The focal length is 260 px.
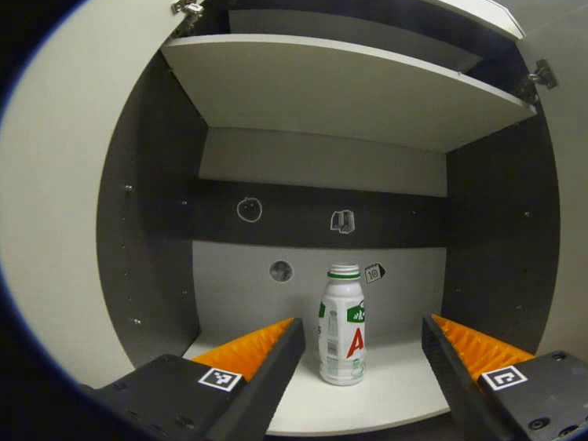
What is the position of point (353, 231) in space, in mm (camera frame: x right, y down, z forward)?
(104, 22, 433)

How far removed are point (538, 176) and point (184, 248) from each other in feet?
1.814

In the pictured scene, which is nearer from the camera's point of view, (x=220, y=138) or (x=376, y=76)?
(x=376, y=76)

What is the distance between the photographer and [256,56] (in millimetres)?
224

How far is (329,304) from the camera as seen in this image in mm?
281

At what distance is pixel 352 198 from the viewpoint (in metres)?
0.433

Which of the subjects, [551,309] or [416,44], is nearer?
[551,309]

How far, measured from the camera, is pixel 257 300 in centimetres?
43.3

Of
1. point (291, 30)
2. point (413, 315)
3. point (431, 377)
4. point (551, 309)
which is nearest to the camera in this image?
point (551, 309)

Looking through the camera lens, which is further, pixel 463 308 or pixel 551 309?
pixel 463 308

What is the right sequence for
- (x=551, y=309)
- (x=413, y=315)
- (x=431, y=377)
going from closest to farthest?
(x=551, y=309)
(x=431, y=377)
(x=413, y=315)

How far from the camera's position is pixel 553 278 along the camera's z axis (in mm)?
177

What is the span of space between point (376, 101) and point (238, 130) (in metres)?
0.263

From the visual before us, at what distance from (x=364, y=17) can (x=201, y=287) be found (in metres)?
0.597

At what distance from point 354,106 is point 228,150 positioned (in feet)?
0.801

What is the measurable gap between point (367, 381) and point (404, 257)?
0.270 metres

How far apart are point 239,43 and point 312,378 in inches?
19.30

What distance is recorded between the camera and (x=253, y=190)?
43.4cm

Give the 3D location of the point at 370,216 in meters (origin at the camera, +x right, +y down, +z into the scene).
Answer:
(0.137, -0.008, 0.434)

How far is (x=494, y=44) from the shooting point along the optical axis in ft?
0.705

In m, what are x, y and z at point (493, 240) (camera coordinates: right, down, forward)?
(0.316, 0.045, 0.311)

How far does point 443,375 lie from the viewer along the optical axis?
0.277 feet

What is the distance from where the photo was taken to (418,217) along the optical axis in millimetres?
437
